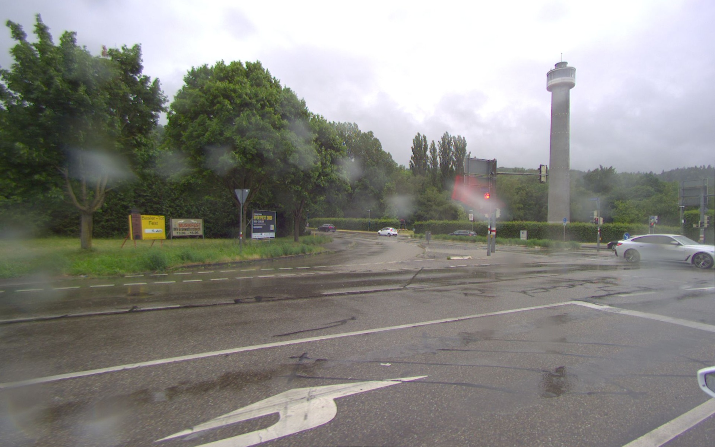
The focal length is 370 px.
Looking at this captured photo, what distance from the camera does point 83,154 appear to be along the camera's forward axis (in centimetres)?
1599

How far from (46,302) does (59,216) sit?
31.5 metres

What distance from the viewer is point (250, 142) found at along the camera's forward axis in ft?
67.5

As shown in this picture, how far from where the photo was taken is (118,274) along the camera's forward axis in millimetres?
11615

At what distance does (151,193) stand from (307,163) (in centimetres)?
2302

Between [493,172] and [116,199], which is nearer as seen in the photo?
[493,172]

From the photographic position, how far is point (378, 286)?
9420 mm

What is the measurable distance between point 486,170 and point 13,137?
2473 centimetres

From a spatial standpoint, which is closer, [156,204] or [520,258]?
[520,258]

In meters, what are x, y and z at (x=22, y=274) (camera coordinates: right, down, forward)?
(-9.65, 1.32, 10.49)

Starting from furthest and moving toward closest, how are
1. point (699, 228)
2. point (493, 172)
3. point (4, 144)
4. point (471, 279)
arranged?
point (699, 228) > point (493, 172) > point (4, 144) > point (471, 279)

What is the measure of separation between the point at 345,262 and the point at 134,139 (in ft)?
37.2

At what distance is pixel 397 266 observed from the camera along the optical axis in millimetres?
14091

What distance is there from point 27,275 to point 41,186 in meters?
6.12

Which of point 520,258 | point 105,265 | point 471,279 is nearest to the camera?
point 471,279

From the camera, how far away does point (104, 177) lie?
1615 centimetres

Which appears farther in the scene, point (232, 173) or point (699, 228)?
point (699, 228)

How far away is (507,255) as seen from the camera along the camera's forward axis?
66.8 feet

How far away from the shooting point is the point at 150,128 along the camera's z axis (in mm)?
17999

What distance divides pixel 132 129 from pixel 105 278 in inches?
345

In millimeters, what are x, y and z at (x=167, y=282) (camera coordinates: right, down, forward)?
(-6953, 1954, 13215)

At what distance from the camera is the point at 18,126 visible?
1362 centimetres

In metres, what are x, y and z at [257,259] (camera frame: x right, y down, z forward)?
(-4.56, 1.42, 16.35)
